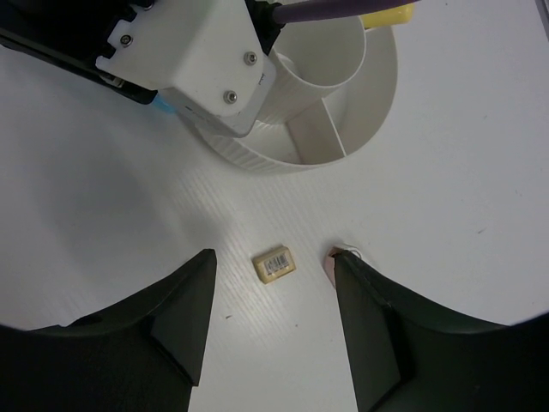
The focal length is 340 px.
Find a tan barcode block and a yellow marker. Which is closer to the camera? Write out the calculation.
Tan barcode block: at (275, 263), depth: about 29.7 cm
Yellow marker: at (401, 15), depth: about 21.4 cm
Depths: 21.4 < 29.7
Closer: yellow marker
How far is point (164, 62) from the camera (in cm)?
12.2
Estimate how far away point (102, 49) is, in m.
0.144
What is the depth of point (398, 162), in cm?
35.2
